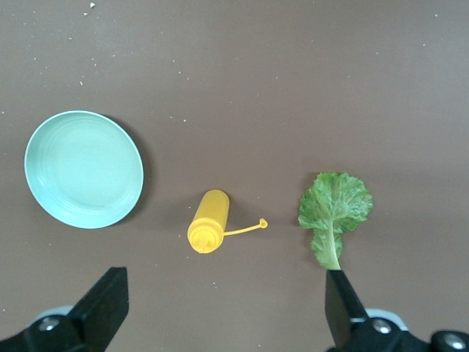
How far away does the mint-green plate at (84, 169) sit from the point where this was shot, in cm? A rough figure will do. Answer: 57cm
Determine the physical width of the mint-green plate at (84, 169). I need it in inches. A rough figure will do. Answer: 8in
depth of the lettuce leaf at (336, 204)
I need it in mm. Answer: 557mm
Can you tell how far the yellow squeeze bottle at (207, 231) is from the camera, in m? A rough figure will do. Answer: 0.43m
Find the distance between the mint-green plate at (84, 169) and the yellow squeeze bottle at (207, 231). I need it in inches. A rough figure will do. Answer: 11in
